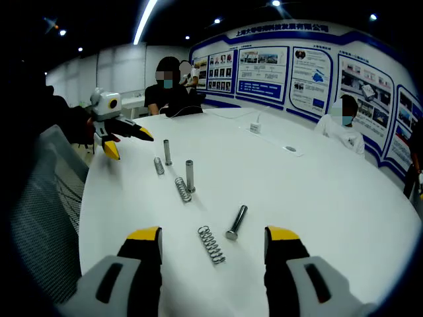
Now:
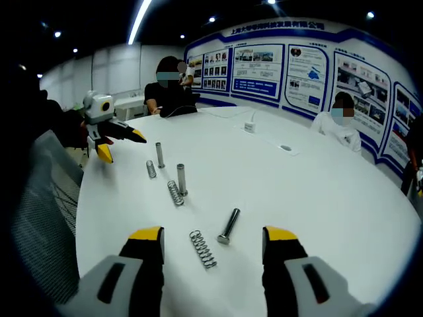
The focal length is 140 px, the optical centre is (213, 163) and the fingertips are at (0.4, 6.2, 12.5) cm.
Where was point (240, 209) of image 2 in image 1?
[247, 207]
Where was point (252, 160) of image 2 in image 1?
[258, 160]
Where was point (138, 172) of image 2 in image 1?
[144, 169]
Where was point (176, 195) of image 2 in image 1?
[184, 191]
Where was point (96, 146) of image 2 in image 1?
[103, 143]
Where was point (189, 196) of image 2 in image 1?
[196, 193]
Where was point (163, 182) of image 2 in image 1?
[171, 179]
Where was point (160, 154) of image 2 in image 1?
[167, 152]
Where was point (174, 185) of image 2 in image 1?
[181, 181]
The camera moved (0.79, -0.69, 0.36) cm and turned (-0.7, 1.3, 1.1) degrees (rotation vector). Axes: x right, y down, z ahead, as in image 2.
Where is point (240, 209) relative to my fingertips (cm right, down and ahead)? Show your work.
Same point in image 1: (247, 207)
Lens distortion: small
With the camera's turn undone = (247, 207) rotated by (0.7, -1.3, -1.1) degrees = (244, 204)
Parallax in y = 204 − 209 = -5 px, too small to triangulate
Depth ≈ 21.1 cm
Right of the camera ≈ 4.2 cm
Down from the camera ≈ 7.4 cm
Offset = (right, down, depth) − fingertips = (4.2, 7.4, 21.1) − (0.4, 6.2, 12.5) = (3.8, 1.2, 8.6) cm
Between the fingers? no
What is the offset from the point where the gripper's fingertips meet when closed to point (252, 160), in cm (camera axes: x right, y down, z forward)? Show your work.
Same point in image 1: (258, 160)
Lens distortion: small
With the camera's turn undone = (258, 160) rotated by (0.7, -1.3, -1.1) degrees = (254, 157)
Parallax in y = 157 − 160 = -3 px, too small to triangulate
Depth ≈ 34.7 cm
Right of the camera ≈ 9.9 cm
Down from the camera ≈ -0.6 cm
Offset = (right, down, depth) − fingertips = (9.9, -0.6, 34.7) − (0.4, 6.2, 12.5) = (9.5, -6.8, 22.2) cm
Between the fingers? no
